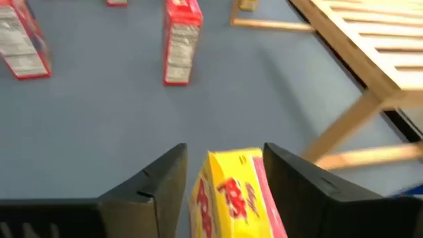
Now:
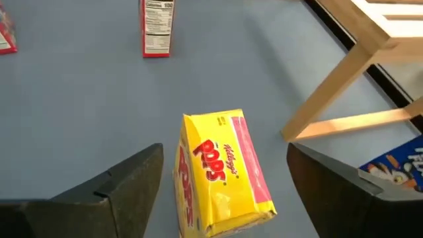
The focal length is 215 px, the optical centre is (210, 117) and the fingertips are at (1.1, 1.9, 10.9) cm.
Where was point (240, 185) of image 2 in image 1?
[261, 224]
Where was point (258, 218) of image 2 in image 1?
out of view
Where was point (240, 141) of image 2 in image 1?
[260, 180]
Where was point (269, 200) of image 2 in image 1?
out of view
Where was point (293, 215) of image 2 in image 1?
out of view
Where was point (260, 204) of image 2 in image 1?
out of view
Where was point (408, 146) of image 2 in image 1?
[421, 187]
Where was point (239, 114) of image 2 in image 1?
[259, 154]
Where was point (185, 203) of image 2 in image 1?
[203, 234]
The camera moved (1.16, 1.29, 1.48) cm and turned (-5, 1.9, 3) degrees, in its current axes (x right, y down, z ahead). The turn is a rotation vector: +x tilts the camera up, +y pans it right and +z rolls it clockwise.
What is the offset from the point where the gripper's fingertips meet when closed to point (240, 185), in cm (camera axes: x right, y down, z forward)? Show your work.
In image 1: (261, 224)
Lens distortion: small
Without the rotation = (261, 224) rotated by (5, -1.9, -3) degrees = (257, 198)
Disparity in x = 257 - 240 = 17 px
Pixels from centre = 257 - 210 = 47 px
Depth = (focal length × move right - pixels from centre × move ahead) / disparity = (215 × 1.16 - 47 × 1.48) / 17 = (249.4 - 69.56) / 17 = 179.84 / 17 = 10.6 cm
Right of the camera = (x - centre x) × depth / focal length = (240 - 210) × 10.6 / 215 = 1.5 cm
Down from the camera = (y - centre y) × depth / focal length = (185 - 117) × 10.6 / 215 = 3.4 cm
From the fingertips = (right, down, depth) - fingertips = (1.5, 3.4, 10.6) - (1.1, 1.9, 10.9) = (0.4, 1.5, -0.3) cm
Would closing now pinch that exact spot? maybe
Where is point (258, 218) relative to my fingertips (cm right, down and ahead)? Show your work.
In image 1: out of view, so can't triangulate
Depth by eye ≈ 11.2 cm
Right of the camera = (x - centre x) × depth / focal length = (258 - 210) × 11.2 / 215 = 2.5 cm
Down from the camera = (y - centre y) × depth / focal length = (218 - 117) × 11.2 / 215 = 5.3 cm
From the fingertips = (right, down, depth) - fingertips = (2.5, 5.3, 11.2) - (1.1, 1.9, 10.9) = (1.4, 3.4, 0.3) cm
Would closing now pinch that exact spot? no
